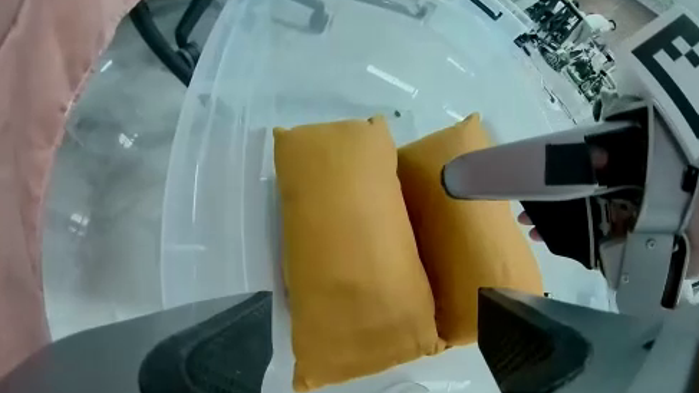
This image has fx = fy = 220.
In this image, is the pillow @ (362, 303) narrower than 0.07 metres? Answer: no
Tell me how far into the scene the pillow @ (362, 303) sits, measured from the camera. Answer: approximately 22.0 centimetres
